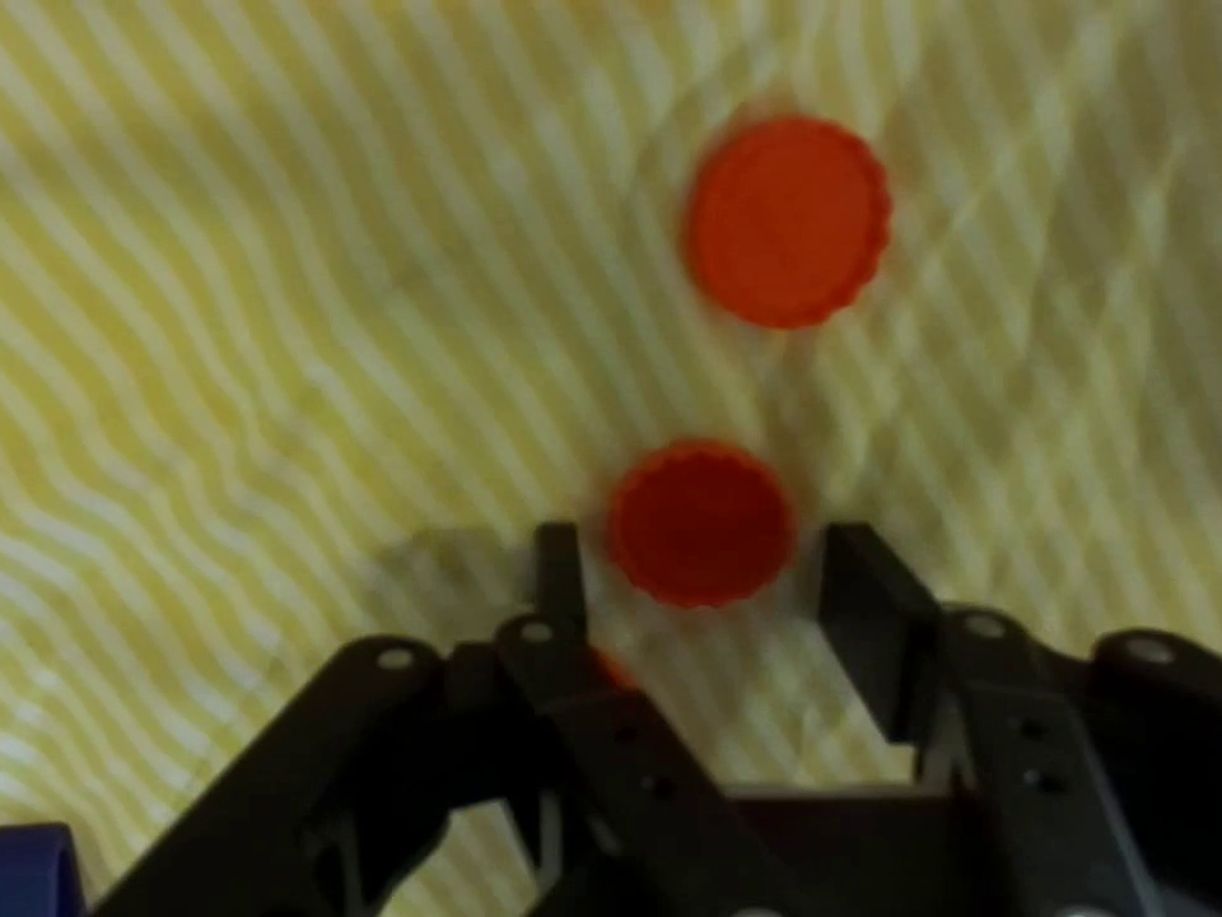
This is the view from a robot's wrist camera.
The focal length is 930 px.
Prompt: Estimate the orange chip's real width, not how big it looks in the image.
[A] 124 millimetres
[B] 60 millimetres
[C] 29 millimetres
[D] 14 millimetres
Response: [C]

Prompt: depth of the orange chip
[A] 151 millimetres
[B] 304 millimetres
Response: [A]

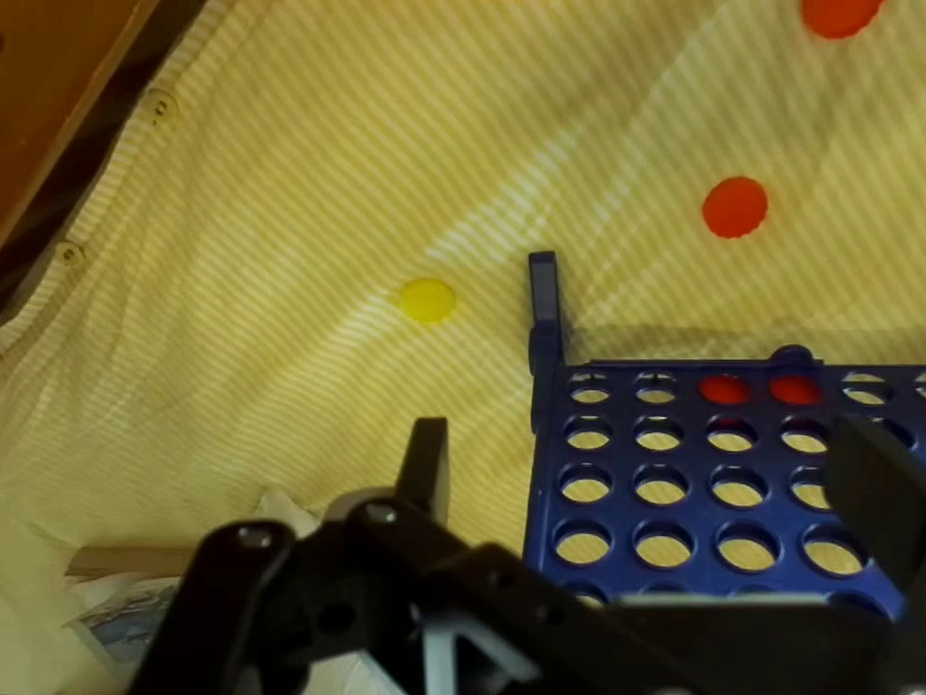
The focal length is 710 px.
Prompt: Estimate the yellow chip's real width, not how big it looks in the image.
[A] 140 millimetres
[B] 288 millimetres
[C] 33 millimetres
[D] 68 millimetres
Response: [C]

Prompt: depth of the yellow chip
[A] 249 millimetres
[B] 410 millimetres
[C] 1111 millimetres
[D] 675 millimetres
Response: [B]

